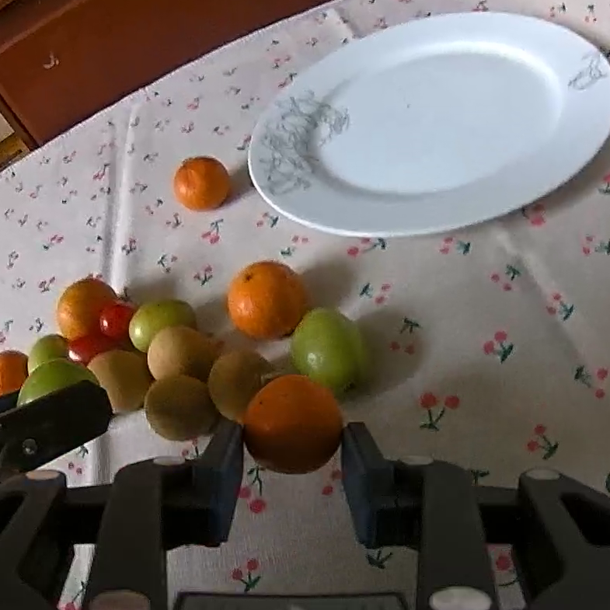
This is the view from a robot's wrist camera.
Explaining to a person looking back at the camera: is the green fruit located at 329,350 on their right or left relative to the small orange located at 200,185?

left

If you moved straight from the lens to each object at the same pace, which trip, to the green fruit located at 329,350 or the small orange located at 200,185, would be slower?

the small orange

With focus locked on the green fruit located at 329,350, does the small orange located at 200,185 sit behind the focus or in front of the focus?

behind the focus

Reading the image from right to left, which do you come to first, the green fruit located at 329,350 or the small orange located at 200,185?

the green fruit

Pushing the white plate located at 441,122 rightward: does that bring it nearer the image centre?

no

